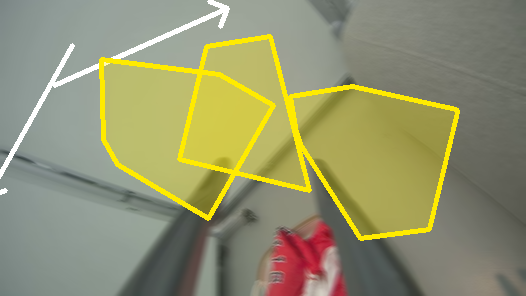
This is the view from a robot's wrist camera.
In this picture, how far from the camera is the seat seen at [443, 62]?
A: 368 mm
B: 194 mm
B
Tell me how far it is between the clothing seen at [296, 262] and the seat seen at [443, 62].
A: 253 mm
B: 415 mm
B
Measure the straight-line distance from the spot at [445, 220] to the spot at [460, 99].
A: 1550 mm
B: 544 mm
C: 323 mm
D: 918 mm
C
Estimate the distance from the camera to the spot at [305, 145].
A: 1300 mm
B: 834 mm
B
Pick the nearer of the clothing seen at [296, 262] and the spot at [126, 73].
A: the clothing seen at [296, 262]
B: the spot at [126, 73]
A
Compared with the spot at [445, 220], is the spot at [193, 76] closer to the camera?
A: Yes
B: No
B
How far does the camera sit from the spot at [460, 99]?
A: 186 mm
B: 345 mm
A
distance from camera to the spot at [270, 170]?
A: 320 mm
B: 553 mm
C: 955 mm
C
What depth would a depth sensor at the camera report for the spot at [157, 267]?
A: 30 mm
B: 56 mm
B
